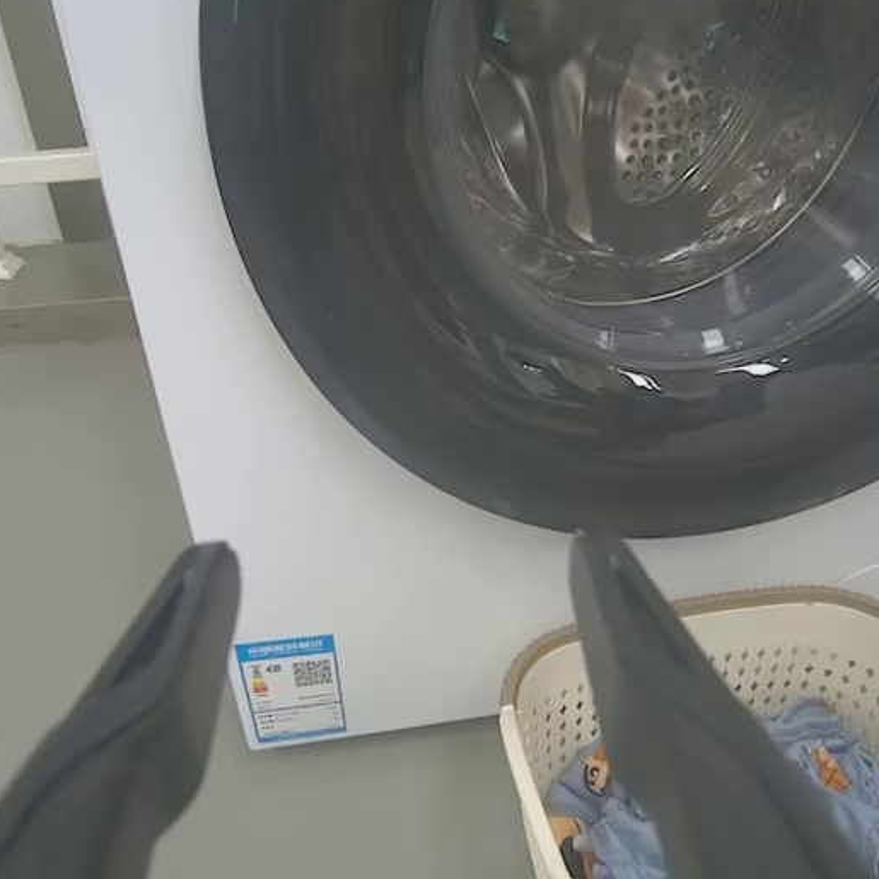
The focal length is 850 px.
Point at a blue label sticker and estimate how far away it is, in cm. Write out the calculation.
Pixel: (287, 669)
Edge pixels: (245, 695), (340, 681)
Apparent size = √((340 − 245)² + (695 − 681)²) = 96 px
Real size ≈ 6.4 cm
Distance = focal length × real size ÷ apparent size = 850 × 6.4 ÷ 96 = 56.7 cm
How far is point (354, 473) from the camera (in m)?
0.48
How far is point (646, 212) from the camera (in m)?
0.48
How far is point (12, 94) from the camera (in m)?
1.09
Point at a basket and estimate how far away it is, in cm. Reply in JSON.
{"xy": [796, 639], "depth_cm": 58.3}
